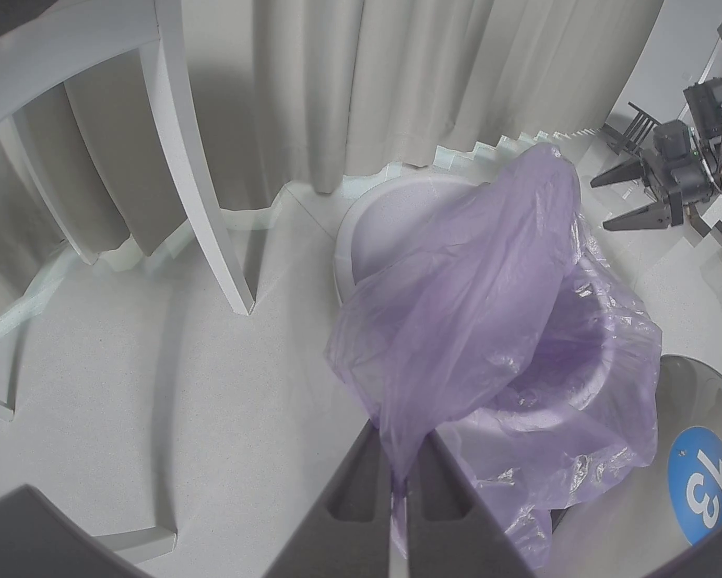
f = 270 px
The surface at (528, 137) — depth?
a. 100.3 centimeters b. 28.1 centimeters c. 65.7 centimeters d. 43.0 centimeters
Answer: a.
From the camera, how far is the surface at (323, 58)?
a. 33.2 centimeters b. 21.2 centimeters
Answer: a.
How long would a straight line from the surface at (249, 310) to the surface at (271, 111) be?
a. 68.8 centimeters b. 297.1 centimeters c. 33.1 centimeters d. 143.0 centimeters
Answer: c.
The surface at (398, 116) or the surface at (249, 310): which one is nearer the camera?
a. the surface at (398, 116) b. the surface at (249, 310)
Answer: b.
